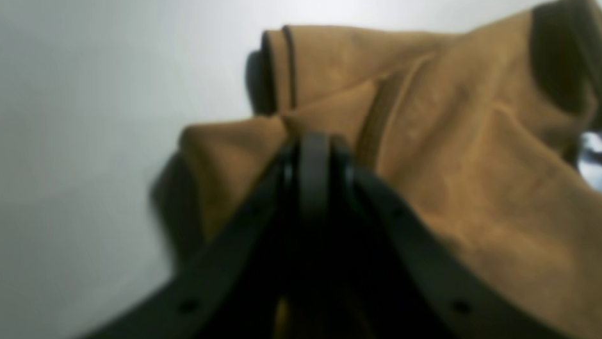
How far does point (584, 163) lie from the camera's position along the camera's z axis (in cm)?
15.4

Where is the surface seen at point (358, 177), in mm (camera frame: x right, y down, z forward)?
(16, 2, 95)

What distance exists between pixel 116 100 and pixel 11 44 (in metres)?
0.032

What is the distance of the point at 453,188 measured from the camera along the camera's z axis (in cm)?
13.4

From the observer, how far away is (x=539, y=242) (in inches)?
5.62

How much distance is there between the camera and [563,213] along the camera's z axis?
145 millimetres

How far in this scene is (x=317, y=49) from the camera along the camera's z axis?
0.426 feet

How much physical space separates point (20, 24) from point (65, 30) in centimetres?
1.2

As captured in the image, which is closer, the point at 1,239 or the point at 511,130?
the point at 1,239

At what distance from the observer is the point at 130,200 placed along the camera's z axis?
11.6cm

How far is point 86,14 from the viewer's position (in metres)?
0.118

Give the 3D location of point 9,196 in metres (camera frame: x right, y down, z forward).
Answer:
(-0.085, 0.008, 0.107)

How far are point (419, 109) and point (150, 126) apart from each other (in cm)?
9.7

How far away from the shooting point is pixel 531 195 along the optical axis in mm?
145

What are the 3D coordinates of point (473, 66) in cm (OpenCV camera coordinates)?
(7.2, -4.3, 14.3)

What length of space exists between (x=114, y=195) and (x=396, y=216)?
0.089 m

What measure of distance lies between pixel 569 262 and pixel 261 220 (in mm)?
142

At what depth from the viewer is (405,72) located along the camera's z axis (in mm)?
134

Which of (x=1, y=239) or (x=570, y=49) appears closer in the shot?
(x=1, y=239)

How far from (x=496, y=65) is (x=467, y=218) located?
0.222ft
